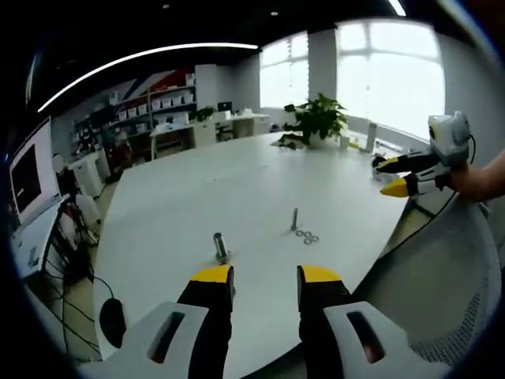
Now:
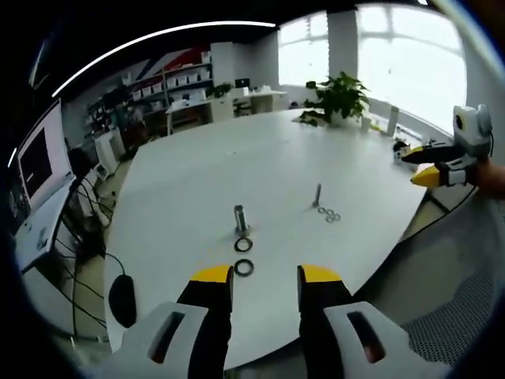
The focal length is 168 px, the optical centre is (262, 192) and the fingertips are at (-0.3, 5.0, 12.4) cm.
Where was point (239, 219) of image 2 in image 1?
[219, 246]
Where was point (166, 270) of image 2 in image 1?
[153, 294]
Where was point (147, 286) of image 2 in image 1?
[136, 308]
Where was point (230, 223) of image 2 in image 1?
[211, 249]
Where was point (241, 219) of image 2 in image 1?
[220, 246]
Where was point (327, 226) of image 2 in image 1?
[305, 248]
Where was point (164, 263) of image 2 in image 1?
[151, 287]
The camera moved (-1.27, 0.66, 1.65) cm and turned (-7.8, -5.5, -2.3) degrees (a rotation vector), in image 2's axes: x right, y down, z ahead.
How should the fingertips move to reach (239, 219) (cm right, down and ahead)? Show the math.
Same point in image 1: (219, 246)
Lens distortion: small
With the camera's turn undone = (219, 246) rotated by (7.8, 5.5, 2.3) degrees = (235, 220)
Disparity in x = 235 - 239 = -4 px, too small to triangulate
Depth ≈ 30.3 cm
Right of the camera ≈ -4.3 cm
Down from the camera ≈ 5.0 cm
From the fingertips = (right, down, depth) - fingertips = (-4.3, 5.0, 30.3) - (-0.3, 5.0, 12.4) = (-4.0, 0.0, 17.9) cm
Between the fingers? no
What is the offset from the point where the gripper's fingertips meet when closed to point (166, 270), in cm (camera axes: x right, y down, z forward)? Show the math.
Same point in image 1: (153, 294)
Lens distortion: too large to triangulate
Depth ≈ 25.6 cm
Right of the camera ≈ -18.3 cm
Down from the camera ≈ 14.8 cm
From the fingertips = (right, down, depth) - fingertips = (-18.3, 14.8, 25.6) - (-0.3, 5.0, 12.4) = (-18.0, 9.8, 13.2) cm
Between the fingers? no
